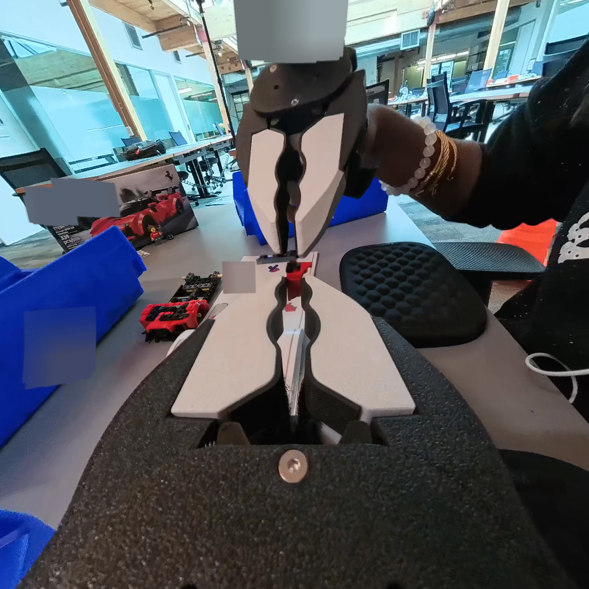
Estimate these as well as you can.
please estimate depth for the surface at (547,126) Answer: 0.234 meters
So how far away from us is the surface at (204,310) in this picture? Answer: 0.307 meters
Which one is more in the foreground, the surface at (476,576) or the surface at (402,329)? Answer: the surface at (476,576)
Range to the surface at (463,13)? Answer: 4.939 meters
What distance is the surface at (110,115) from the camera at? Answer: 4.741 meters
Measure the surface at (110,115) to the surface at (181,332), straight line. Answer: 6.605 meters
